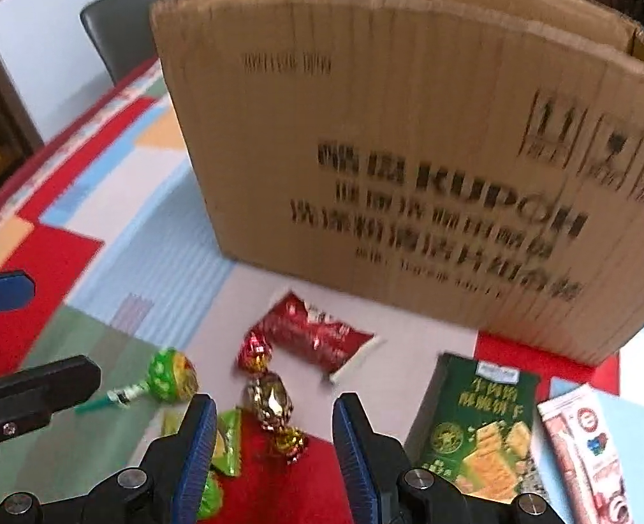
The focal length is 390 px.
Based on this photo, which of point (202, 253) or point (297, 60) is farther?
point (202, 253)

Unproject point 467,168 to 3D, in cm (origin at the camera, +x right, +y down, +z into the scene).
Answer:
(4.9, -3.2, 12.4)

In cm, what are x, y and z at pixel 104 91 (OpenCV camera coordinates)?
(-59.9, -50.7, 92.6)

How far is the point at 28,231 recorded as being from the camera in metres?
0.269

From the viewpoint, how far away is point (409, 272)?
6.96 inches

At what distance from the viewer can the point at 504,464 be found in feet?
0.424

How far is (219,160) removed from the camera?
0.544 feet

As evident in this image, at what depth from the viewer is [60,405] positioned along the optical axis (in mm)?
100

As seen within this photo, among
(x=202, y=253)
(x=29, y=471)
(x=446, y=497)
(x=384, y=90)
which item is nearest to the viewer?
(x=446, y=497)

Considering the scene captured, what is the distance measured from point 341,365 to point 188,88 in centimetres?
13.5

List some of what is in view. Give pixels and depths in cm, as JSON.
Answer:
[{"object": "green packet", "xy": [229, 443], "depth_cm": 15.5}, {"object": "cardboard box", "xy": [428, 166], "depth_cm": 12.9}, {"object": "red packet", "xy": [312, 339], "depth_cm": 18.0}, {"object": "gold candy", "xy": [272, 400], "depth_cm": 15.9}]

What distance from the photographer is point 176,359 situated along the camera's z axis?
169 millimetres

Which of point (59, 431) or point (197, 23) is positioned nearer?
point (197, 23)

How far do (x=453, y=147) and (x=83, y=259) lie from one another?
0.247m

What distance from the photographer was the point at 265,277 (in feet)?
0.733

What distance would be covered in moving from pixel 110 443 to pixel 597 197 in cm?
23.6

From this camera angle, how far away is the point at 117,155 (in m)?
0.325

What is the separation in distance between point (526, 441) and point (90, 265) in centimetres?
27.8
